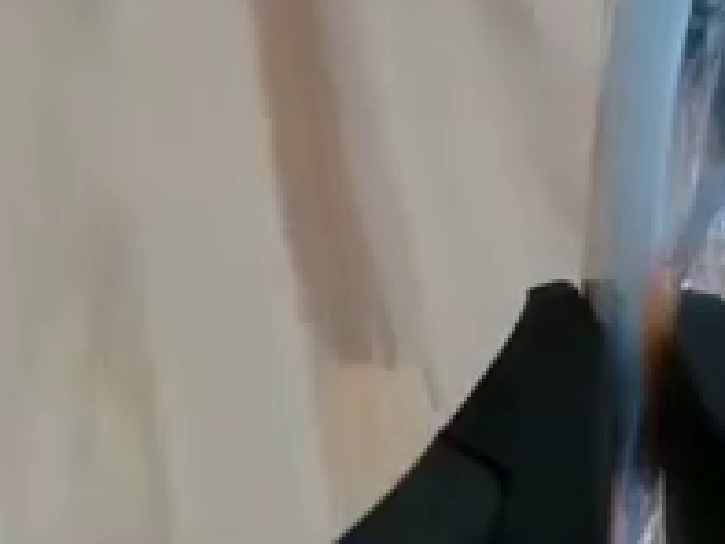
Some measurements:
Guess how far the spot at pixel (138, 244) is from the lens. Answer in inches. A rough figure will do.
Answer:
approximately 11 in
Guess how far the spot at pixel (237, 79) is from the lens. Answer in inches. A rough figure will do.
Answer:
approximately 13 in
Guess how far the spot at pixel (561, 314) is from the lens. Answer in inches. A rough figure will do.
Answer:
approximately 4 in
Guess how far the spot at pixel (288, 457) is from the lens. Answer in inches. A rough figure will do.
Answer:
approximately 12 in
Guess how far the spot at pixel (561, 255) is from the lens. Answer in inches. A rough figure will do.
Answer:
approximately 15 in
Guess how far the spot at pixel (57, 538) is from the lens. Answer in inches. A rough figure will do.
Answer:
approximately 10 in
